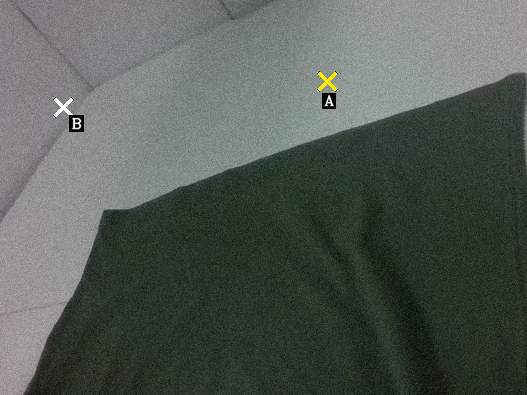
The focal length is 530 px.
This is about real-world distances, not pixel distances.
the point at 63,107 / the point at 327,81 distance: 68.4 centimeters
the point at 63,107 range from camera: 112.7 centimeters
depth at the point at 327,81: 65.3 centimeters
